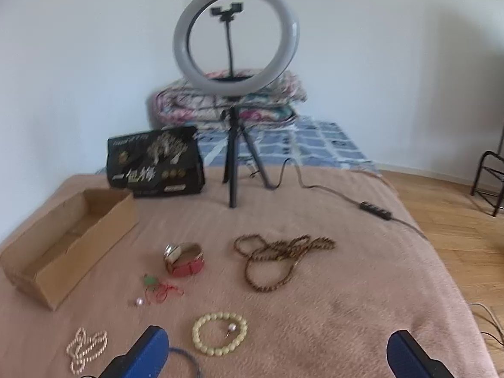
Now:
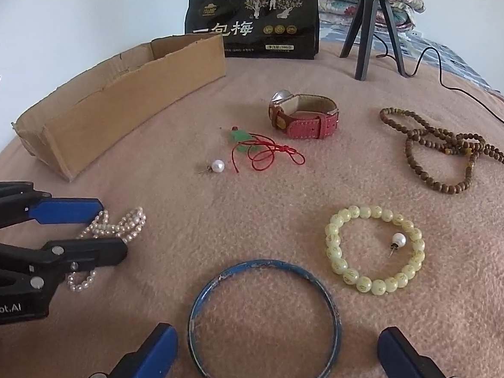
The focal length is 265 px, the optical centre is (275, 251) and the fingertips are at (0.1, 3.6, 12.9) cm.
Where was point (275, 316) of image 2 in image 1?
[172, 371]
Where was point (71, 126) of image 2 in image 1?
[49, 277]
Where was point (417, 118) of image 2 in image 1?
[260, 238]
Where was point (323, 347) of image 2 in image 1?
out of view
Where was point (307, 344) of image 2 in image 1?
out of view
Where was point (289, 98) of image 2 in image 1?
[174, 249]
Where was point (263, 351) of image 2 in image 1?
out of view
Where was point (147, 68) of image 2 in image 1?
[88, 234]
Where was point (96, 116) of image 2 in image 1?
[63, 269]
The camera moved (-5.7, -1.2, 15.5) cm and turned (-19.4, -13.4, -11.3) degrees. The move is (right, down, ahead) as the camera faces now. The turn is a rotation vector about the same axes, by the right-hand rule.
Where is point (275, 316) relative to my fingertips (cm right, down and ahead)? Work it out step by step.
Match in image 1: (172, 371)
Lens distortion: too large to triangulate
Depth: about 11.8 cm
Right of the camera = (x - centre x) * depth / focal length = (275 - 275) * 11.8 / 265 = 0.0 cm
Down from the camera = (y - centre y) * depth / focal length = (316 - 251) * 11.8 / 265 = 2.9 cm
From the fingertips = (right, down, depth) - fingertips = (0.0, 2.9, 11.8) - (0.1, 3.6, 12.9) = (-0.1, -0.7, -1.1) cm
Between the fingers? yes
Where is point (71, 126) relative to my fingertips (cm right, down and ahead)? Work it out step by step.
Match in image 1: (49, 277)
Lens distortion: too large to triangulate
Depth: about 15.2 cm
Right of the camera: about -17.0 cm
Down from the camera: about -10.4 cm
From the fingertips = (right, down, depth) - fingertips = (-17.0, -10.4, 15.2) - (0.1, 3.6, 12.9) = (-17.1, -14.0, 2.3) cm
Between the fingers? no
